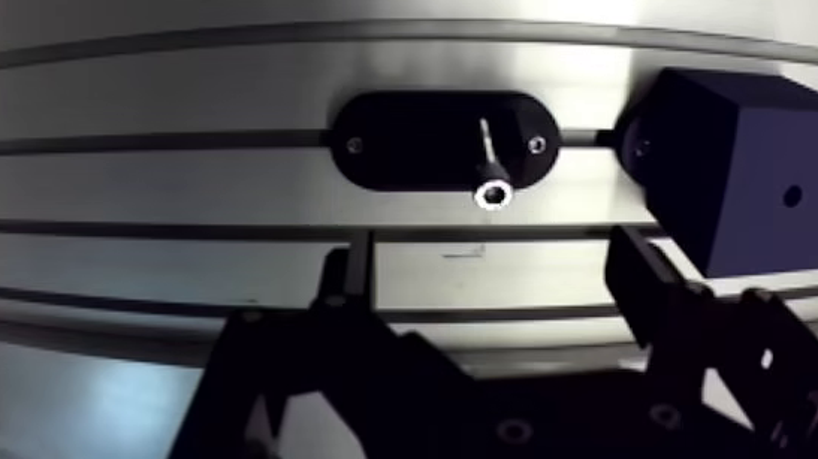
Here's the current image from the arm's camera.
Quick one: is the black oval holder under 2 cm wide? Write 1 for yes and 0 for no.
0
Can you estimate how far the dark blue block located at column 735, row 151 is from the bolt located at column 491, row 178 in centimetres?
~9.6 cm.
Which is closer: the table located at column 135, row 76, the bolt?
The bolt.
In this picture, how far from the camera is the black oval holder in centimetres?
~24.9 cm.
